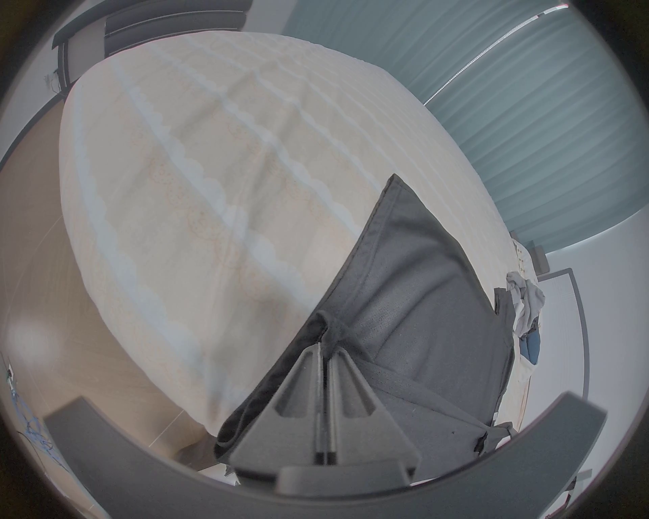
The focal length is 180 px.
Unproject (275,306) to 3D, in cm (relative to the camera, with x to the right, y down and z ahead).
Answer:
(-3.0, 3.0, 10.6)

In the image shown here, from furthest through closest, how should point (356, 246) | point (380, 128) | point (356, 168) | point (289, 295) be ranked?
point (380, 128) > point (356, 168) > point (356, 246) > point (289, 295)

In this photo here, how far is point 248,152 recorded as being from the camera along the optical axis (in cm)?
12.6

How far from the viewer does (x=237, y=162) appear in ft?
0.393

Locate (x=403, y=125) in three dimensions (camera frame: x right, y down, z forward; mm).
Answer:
(186, -313, 324)

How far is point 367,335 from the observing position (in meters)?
0.119

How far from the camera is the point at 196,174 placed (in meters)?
0.102

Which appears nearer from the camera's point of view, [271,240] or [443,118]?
[271,240]

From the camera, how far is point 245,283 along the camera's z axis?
102mm

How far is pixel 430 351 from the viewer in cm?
14.8

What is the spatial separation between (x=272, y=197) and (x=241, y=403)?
0.141 meters

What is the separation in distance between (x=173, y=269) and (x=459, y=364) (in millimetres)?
308

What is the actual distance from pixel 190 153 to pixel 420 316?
247 millimetres

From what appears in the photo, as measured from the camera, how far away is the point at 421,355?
0.140 meters

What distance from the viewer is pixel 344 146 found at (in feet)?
0.619

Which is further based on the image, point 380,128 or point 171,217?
point 380,128

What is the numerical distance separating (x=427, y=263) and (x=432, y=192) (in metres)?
0.175

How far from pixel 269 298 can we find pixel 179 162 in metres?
0.123

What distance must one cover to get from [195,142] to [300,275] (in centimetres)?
14.0

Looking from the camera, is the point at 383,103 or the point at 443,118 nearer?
the point at 383,103

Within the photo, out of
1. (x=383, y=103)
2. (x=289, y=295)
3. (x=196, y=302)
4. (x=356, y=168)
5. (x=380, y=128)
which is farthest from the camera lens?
(x=383, y=103)

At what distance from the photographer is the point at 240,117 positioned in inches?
5.23

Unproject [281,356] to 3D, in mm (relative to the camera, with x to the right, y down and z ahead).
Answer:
(-26, 61, 99)
